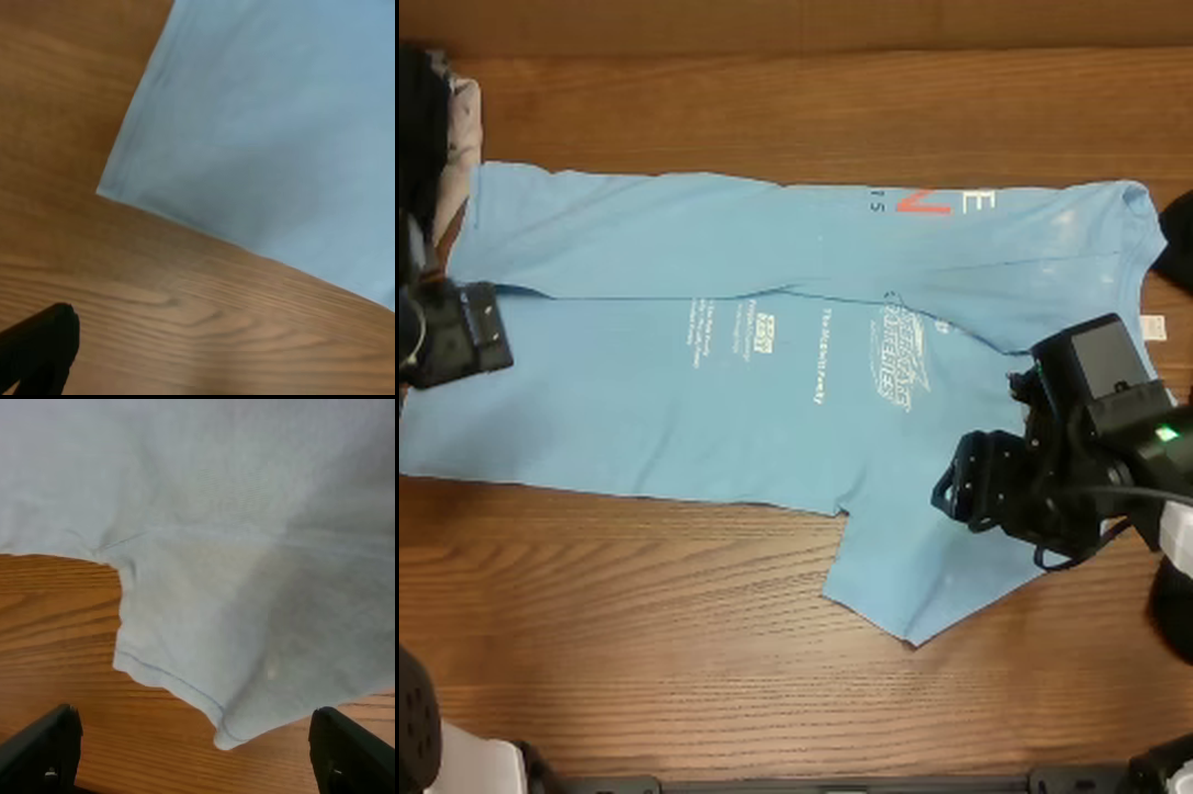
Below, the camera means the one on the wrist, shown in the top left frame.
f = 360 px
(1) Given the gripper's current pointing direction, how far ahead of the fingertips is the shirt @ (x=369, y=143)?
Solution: 16.2 centimetres
